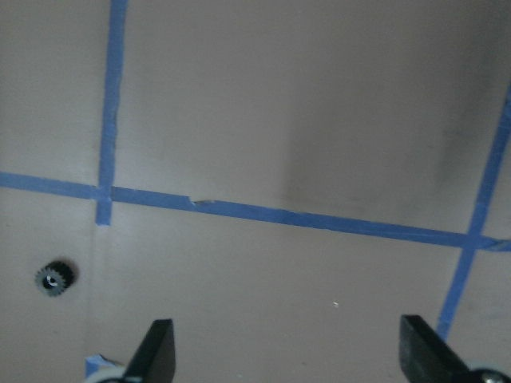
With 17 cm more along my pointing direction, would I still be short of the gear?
no

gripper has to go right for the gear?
no

